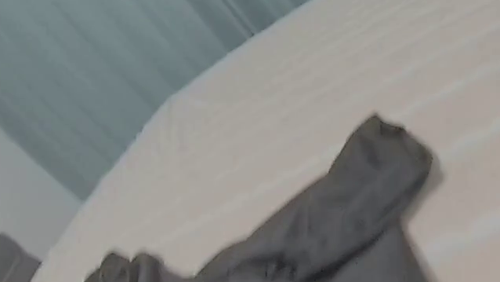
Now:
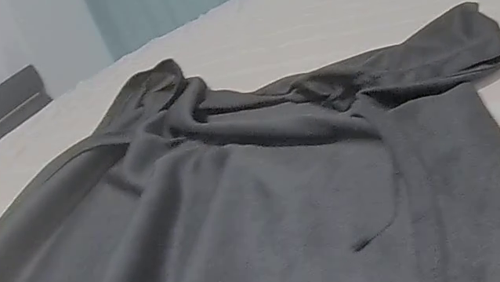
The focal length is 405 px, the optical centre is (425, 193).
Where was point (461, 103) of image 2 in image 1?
[392, 266]
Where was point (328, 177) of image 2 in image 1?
out of view
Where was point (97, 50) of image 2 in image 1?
[59, 195]
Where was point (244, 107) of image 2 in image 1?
out of view
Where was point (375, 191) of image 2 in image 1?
out of view
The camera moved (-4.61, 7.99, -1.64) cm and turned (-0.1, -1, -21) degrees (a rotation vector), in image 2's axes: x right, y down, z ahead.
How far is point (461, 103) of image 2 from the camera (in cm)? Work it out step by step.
Match in image 1: (392, 266)
Lens distortion: small
With the camera's turn undone = (392, 266) rotated by (0.1, 1, 21) degrees = (375, 250)
Parallax in y = 250 - 103 = 147 px
Pixels from centre = 250 - 193 = 57 px
Depth = (focal length × move down - pixels from centre × move ahead) / parallax = (405 × 7.99 - 57 × (-1.64)) / 147 = (3235.95 - (-93.48)) / 147 = 3329.43 / 147 = 22.6 cm
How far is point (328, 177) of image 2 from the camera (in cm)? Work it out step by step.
Match in image 1: out of view, so can't triangulate
Estimated depth ≈ 20.9 cm
